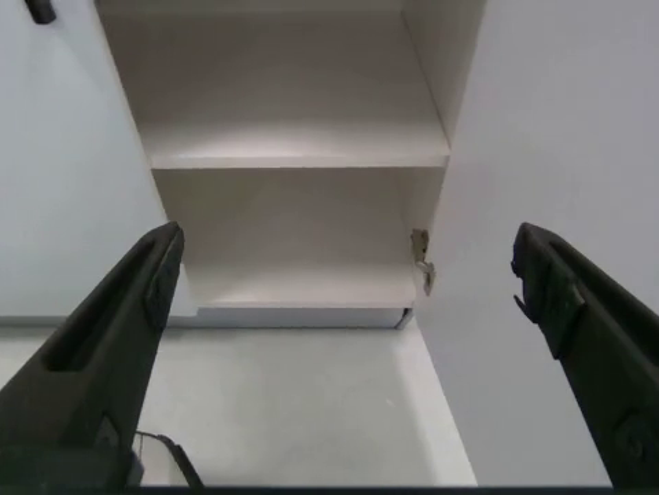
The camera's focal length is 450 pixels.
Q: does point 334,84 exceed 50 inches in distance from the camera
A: no
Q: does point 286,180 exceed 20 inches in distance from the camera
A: yes
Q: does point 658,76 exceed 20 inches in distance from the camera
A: no
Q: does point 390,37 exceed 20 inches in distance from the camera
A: yes
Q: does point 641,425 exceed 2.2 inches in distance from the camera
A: yes
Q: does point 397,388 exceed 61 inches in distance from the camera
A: no
